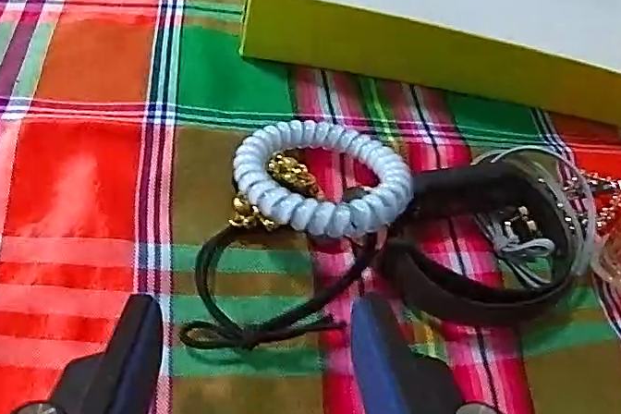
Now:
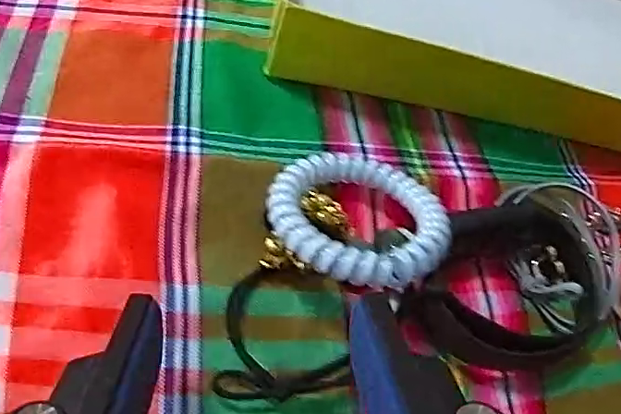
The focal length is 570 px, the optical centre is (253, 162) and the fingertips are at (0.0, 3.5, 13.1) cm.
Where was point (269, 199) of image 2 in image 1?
[236, 159]
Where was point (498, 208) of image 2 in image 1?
[467, 169]
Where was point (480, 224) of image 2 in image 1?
[446, 182]
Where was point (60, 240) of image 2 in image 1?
[42, 205]
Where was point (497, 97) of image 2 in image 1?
[475, 71]
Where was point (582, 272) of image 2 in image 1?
[557, 233]
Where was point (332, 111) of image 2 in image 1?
[304, 86]
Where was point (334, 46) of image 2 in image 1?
[309, 27]
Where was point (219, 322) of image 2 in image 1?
[189, 278]
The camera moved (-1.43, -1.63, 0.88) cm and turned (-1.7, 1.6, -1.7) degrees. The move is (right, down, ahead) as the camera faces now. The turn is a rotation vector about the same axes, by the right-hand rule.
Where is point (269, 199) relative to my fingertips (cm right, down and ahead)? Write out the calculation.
In image 1: (236, 159)
Lens distortion: small
Corrected for the turn = (236, 159) rotated by (1.7, -1.6, 1.7) degrees = (220, 141)
Shift in y = 141 - 199 = -58 px
Pixels from centre = 141 - 162 = -21 px
Depth = (focal length · move down - pixels from centre · move ahead) / shift = (570 · (-1.63) - (-21) · 0.88) / (-58) = (-929.1 - (-18.48)) / (-58) = -910.62 / (-58) = 15.7 cm
Right of the camera = (x - centre x) · depth / focal length = (269 - 253) · 15.7 / 570 = 0.4 cm
Down from the camera = (y - centre y) · depth / focal length = (199 - 162) · 15.7 / 570 = 1.0 cm
Offset = (right, down, depth) - fingertips = (0.4, 1.0, 15.7) - (0.0, 3.5, 13.1) = (0.4, -2.5, 2.6) cm
Between the fingers? no
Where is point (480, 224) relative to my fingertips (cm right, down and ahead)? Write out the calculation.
In image 1: (446, 182)
Lens distortion: large, but it has little effect on this depth
Corrected for the turn = (446, 182) rotated by (1.7, -1.6, 1.7) degrees = (428, 170)
Shift in y = 170 - 224 = -54 px
Pixels from centre = 170 - 162 = 8 px
Depth = (focal length · move down - pixels from centre · move ahead) / shift = (570 · (-1.63) - 8 · 0.88) / (-54) = (-929.1 - 7.04) / (-54) = -936.14 / (-54) = 17.3 cm
Right of the camera ≈ 7.3 cm
Down from the camera ≈ 2.0 cm
Offset = (right, down, depth) - fingertips = (7.3, 2.0, 17.3) - (0.0, 3.5, 13.1) = (7.3, -1.5, 4.2) cm
Between the fingers? no
